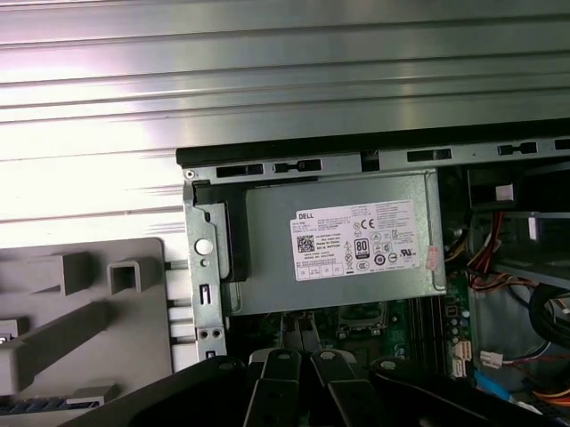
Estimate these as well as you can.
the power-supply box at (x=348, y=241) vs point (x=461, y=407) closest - point (x=461, y=407)
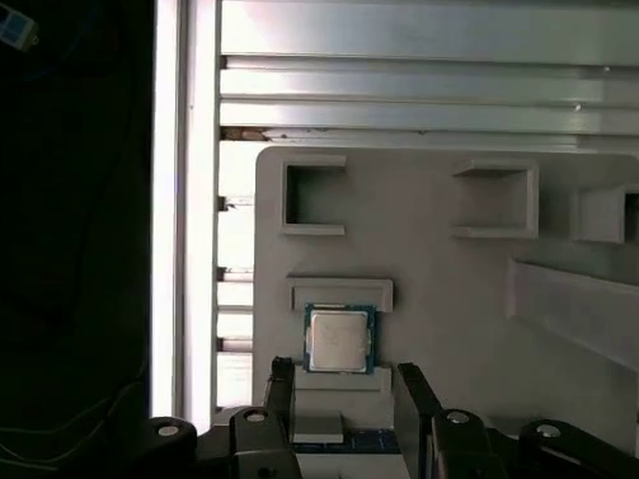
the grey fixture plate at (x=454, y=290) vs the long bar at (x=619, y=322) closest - the long bar
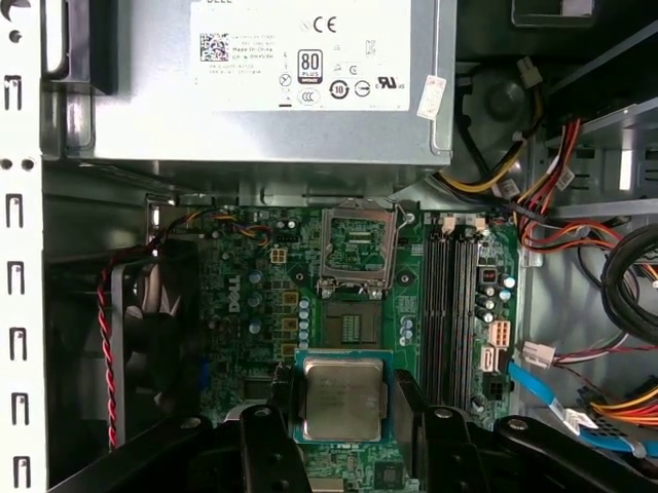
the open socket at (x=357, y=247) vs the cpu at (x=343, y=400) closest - the cpu
